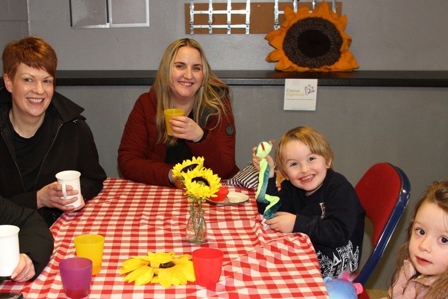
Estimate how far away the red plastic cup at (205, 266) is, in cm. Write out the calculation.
Edge pixels: (207, 247), (207, 289)
Actual size ≈ 11.0 cm
Size in pixels = 289 - 247 = 42 px
Focal length ≈ 530 px
Distance = focal length · actual size / size in pixels = 530 · 11.0 / 42 = 138.8 cm
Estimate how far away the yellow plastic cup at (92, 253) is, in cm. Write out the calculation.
Edge pixels: (92, 234), (92, 275)
Actual size ≈ 11.6 cm
Size in pixels = 275 - 234 = 41 px
Distance = focal length · actual size / size in pixels = 530 · 11.6 / 41 = 150.0 cm
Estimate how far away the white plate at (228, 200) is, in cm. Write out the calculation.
Edge pixels: (208, 200), (249, 197)
Actual size ≈ 16.2 cm
Size in pixels = √((249 - 208)² + (200 - 197)²) = 41 px
Distance = focal length · actual size / size in pixels = 530 · 16.2 / 41 = 209.4 cm
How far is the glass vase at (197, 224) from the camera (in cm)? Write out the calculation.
Edge pixels: (196, 199), (196, 244)
Actual size ≈ 14.7 cm
Size in pixels = 244 - 199 = 45 px
Distance = focal length · actual size / size in pixels = 530 · 14.7 / 45 = 173.1 cm
